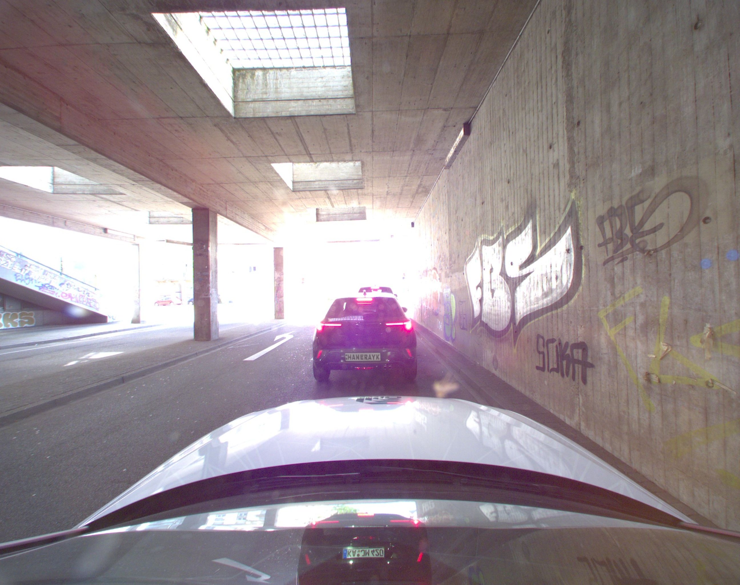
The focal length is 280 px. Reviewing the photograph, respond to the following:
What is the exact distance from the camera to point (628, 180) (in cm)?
222

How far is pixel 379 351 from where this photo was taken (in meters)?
4.32

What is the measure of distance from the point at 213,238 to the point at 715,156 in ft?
33.0

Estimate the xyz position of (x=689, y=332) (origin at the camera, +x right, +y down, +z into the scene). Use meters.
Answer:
(2.04, 0.26, 1.79)

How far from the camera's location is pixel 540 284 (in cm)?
339

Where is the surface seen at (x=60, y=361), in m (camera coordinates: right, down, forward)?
(-7.38, 1.64, 6.50)

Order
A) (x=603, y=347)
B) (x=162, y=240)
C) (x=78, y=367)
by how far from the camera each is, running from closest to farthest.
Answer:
(x=603, y=347) < (x=78, y=367) < (x=162, y=240)

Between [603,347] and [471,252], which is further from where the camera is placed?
[471,252]

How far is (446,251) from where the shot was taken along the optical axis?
7.75 m

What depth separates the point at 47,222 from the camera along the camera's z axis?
1129cm

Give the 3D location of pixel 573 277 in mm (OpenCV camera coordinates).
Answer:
(2036, -132, 2840)

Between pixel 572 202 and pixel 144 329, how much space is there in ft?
57.6

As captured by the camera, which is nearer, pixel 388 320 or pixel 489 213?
pixel 388 320

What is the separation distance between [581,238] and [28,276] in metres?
19.4

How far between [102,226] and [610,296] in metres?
18.8

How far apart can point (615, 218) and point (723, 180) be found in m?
0.72

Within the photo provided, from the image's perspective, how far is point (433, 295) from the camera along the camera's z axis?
31.3 ft

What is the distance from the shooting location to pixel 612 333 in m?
2.39

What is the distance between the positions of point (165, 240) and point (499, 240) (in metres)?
19.0

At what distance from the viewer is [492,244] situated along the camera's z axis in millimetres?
4731

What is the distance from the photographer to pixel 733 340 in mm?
1596

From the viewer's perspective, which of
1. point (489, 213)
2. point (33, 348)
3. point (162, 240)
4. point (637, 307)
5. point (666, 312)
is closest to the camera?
point (666, 312)

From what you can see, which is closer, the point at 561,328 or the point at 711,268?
the point at 711,268
